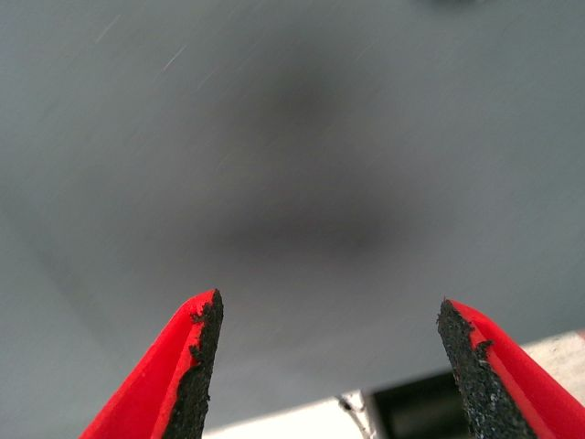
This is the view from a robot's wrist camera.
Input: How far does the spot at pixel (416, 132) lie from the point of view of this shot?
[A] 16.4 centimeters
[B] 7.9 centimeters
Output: A
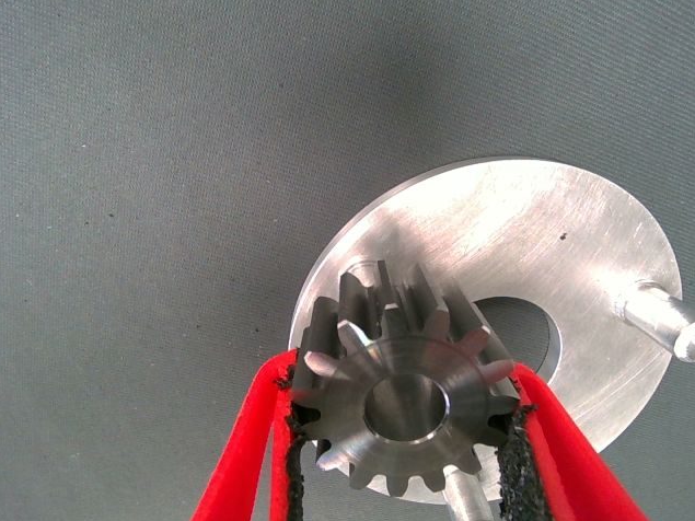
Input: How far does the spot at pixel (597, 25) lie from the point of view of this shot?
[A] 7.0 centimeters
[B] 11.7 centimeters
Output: B
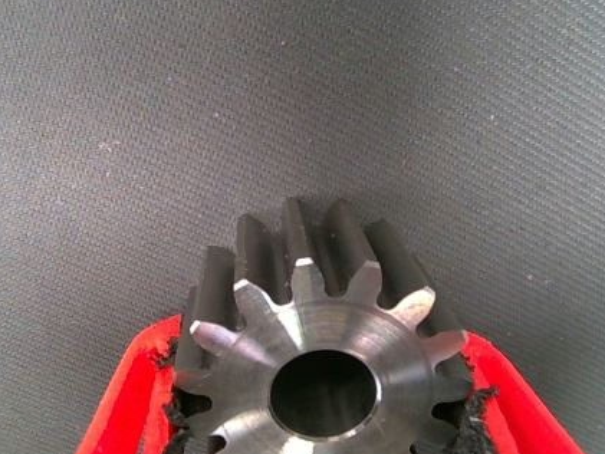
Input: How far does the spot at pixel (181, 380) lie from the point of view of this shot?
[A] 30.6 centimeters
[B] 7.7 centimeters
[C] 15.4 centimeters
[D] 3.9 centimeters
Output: B
